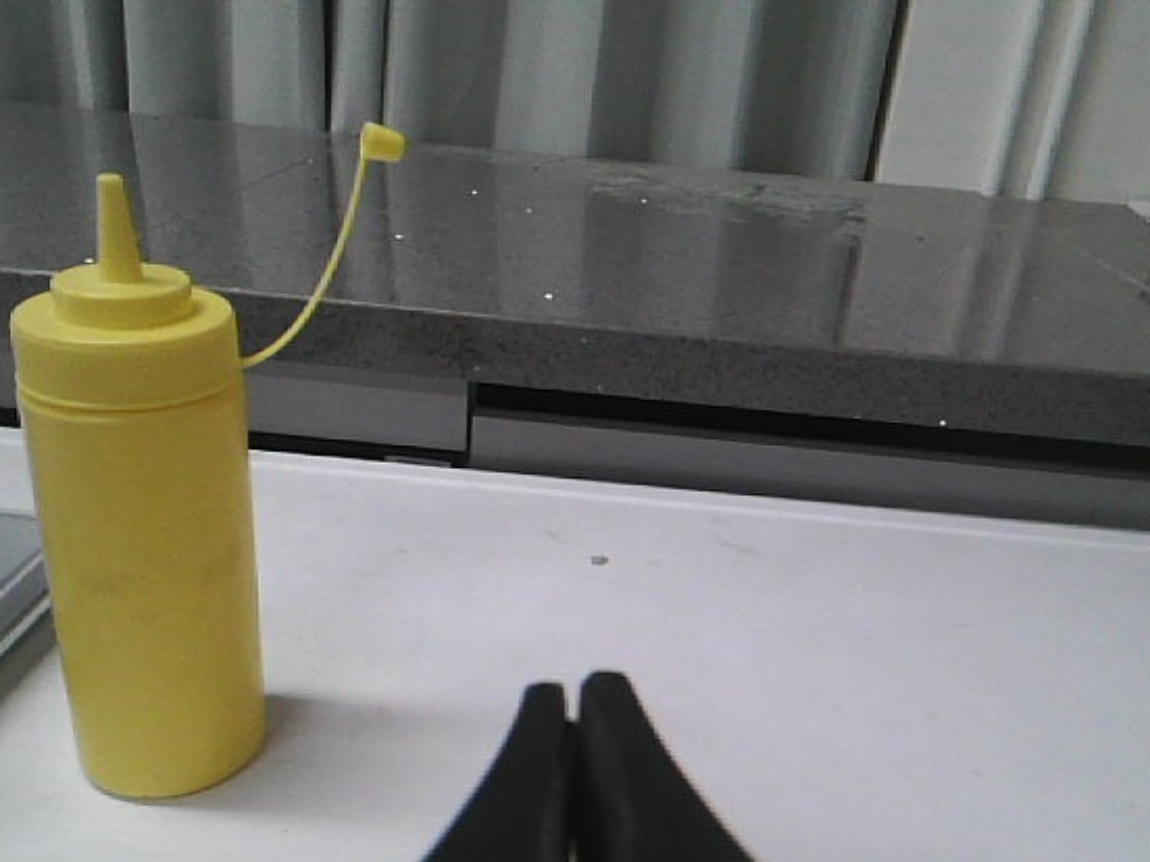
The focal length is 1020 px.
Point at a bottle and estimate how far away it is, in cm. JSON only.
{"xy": [130, 369], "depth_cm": 28.2}
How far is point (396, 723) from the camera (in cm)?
39.5
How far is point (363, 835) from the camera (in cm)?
34.3
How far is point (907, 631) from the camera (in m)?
0.48
